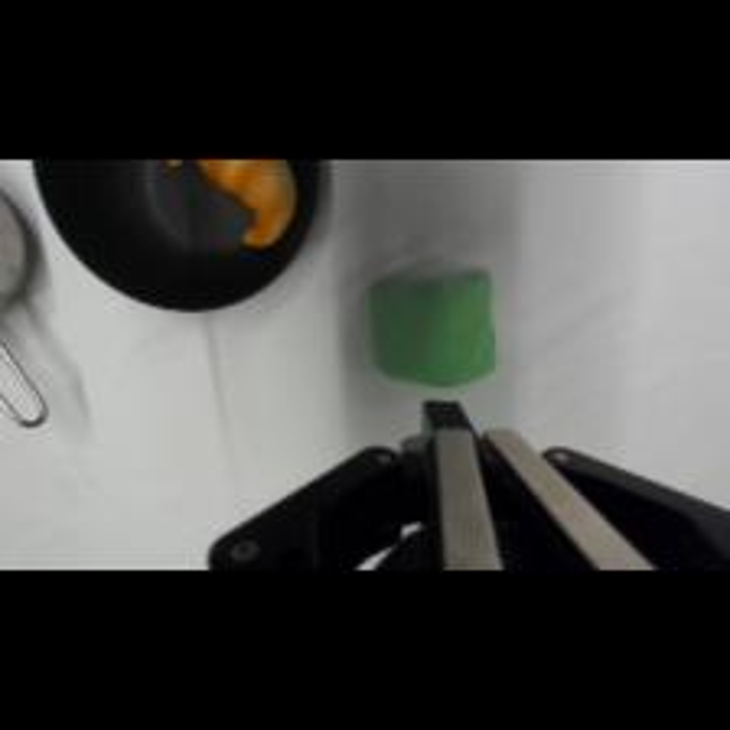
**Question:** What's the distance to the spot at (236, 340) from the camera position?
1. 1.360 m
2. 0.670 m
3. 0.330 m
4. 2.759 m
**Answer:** 3

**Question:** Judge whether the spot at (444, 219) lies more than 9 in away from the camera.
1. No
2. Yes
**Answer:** 2

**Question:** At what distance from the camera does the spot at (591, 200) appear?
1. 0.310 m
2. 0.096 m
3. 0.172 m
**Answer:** 1

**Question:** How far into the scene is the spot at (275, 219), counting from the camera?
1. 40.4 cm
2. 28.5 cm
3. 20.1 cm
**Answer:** 2

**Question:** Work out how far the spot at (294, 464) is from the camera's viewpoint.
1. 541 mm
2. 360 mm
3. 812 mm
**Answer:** 2

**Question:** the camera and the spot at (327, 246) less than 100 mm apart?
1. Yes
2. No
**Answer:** 2

